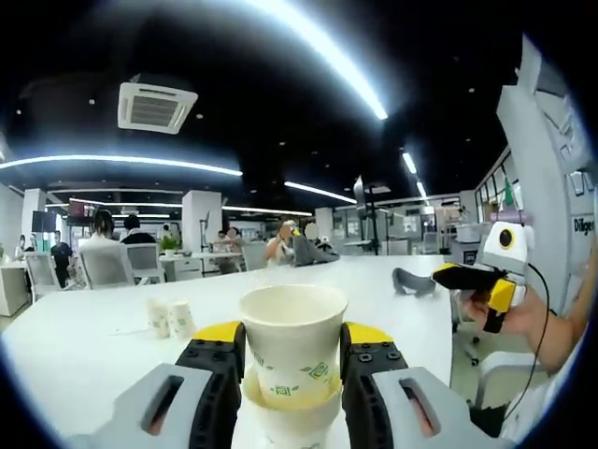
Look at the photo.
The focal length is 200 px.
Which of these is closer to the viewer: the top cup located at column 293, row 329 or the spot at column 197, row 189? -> The top cup located at column 293, row 329.
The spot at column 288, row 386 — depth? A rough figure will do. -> 0.1 m.
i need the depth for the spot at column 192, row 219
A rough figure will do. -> 4.5 m.
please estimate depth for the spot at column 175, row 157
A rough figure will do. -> 3.0 m.
